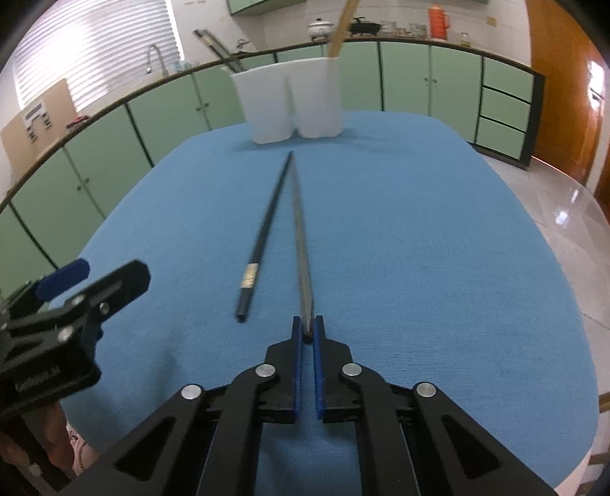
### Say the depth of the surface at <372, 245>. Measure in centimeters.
16.6 cm

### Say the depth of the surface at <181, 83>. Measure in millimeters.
1119 mm

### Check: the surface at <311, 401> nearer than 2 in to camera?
No

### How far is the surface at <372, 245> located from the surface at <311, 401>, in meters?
0.111 m

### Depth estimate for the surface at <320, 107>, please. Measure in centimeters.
29.4 cm

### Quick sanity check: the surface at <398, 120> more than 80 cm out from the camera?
No

